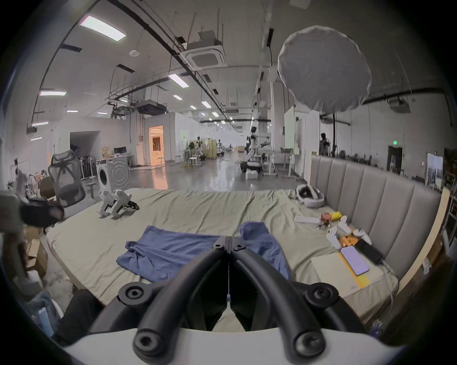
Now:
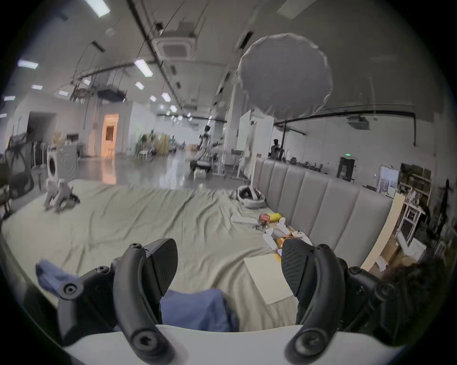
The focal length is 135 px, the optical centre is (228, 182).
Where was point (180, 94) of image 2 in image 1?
[219, 99]
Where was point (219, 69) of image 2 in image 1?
[253, 71]
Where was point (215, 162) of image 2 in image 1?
[264, 162]
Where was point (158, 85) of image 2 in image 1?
[196, 94]
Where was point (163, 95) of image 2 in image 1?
[203, 103]
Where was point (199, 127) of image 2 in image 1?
[244, 129]
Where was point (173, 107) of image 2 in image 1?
[215, 113]
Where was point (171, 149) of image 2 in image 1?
[219, 152]
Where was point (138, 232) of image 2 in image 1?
[206, 234]
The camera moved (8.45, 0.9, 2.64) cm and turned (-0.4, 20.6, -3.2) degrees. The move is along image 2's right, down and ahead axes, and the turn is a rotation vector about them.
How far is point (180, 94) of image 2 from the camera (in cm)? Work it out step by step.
In image 1: (219, 99)
Lens distortion: too large to triangulate
Depth: about 661.1 cm
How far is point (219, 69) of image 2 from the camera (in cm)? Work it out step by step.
In image 1: (253, 71)
Lens distortion: too large to triangulate
Depth: about 516.9 cm
